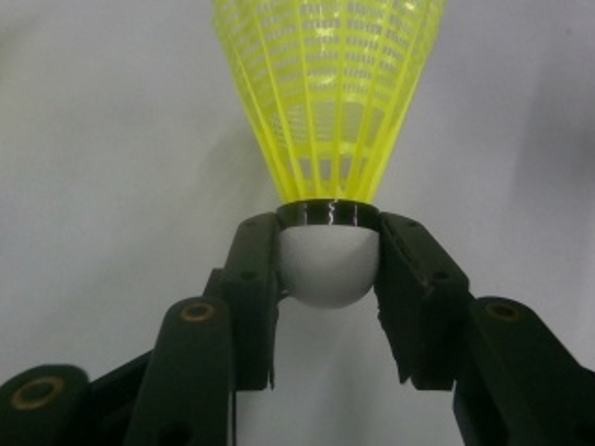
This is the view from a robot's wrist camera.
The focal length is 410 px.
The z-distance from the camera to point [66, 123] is 13.7 cm.
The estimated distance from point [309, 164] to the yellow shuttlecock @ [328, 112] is 1.1 cm.
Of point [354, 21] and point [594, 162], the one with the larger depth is point [594, 162].
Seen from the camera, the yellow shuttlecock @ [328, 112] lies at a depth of 8.0 cm.
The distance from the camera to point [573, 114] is 23.1 cm.
